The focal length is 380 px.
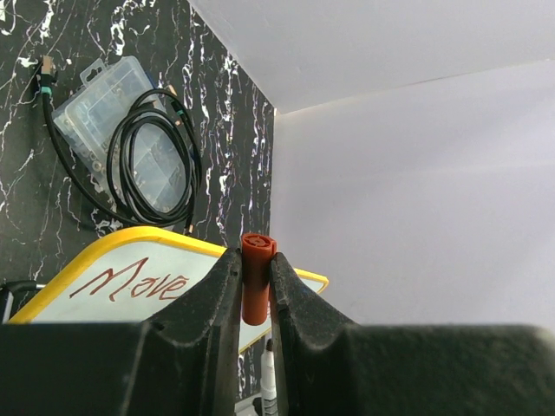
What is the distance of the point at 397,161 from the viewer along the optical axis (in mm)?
898

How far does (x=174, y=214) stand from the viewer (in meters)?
0.484

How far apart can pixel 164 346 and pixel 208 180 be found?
65.4cm

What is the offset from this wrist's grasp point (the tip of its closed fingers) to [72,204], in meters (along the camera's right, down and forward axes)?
(-0.222, -0.023, 0.261)

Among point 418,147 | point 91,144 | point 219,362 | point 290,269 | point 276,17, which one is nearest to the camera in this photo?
point 219,362

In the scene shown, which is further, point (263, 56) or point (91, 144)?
point (263, 56)

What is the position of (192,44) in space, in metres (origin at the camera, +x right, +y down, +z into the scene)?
(-0.151, -0.291, 0.661)

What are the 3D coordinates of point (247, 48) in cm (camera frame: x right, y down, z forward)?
(-6.4, -33.8, 79.2)

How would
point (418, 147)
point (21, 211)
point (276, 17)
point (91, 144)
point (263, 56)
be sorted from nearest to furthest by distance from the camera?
point (21, 211) → point (91, 144) → point (276, 17) → point (263, 56) → point (418, 147)

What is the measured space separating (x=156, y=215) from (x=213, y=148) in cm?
28.5

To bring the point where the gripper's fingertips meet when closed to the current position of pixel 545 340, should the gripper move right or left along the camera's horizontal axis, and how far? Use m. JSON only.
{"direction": "right", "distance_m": 0.033}

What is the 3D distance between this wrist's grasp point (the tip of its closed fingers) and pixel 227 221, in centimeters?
59.4

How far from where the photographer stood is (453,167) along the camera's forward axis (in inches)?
33.32

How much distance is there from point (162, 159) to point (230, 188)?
26.5 cm

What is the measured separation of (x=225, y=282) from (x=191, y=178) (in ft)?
1.475

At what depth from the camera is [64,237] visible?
397mm

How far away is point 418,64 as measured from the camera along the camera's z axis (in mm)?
866

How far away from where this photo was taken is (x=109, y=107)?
0.416 metres

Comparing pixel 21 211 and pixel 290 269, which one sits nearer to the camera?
pixel 290 269

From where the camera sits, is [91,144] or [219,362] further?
[91,144]

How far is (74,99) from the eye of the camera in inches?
14.91

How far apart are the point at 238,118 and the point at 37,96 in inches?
18.68

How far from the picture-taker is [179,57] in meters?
0.620

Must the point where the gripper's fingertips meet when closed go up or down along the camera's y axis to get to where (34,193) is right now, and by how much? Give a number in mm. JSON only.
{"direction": "up", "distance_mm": 34}

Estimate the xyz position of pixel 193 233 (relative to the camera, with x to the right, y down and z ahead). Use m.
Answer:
(-0.141, 0.043, 0.624)

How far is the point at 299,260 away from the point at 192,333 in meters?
0.864

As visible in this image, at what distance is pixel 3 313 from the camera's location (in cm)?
33.1
